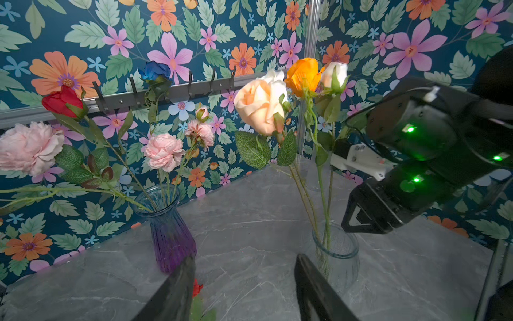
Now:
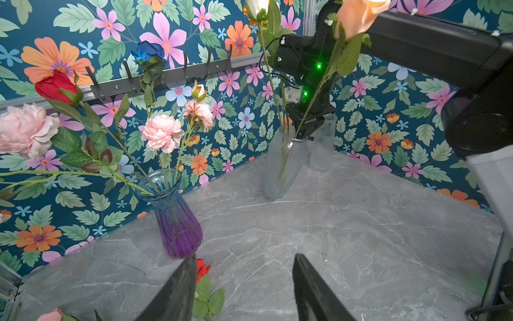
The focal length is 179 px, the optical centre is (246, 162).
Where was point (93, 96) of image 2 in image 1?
[97, 109]
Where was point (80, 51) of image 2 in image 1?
[88, 65]
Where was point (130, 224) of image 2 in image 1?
[123, 235]
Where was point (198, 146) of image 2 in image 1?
[196, 159]
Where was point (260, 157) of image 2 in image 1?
[258, 172]
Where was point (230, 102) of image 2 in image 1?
[231, 118]
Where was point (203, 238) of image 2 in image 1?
[197, 255]
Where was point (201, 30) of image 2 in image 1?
[207, 50]
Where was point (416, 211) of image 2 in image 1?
[408, 237]
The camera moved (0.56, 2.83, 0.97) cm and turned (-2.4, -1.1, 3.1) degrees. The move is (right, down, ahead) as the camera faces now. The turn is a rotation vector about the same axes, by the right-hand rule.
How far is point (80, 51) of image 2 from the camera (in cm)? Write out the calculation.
In image 1: (88, 65)
Lens distortion: small, but non-square pixels can throw off triangulation
Estimated depth ≈ 42.5 cm
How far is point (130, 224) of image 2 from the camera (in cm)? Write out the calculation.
In image 1: (123, 235)
Lens distortion: small
With the camera's turn undone = (123, 235) rotated by (2.4, 1.1, -3.1) degrees = (134, 232)
Parallax in y = 232 - 224 = 8 px, too small to triangulate
Estimated depth ≈ 60.5 cm
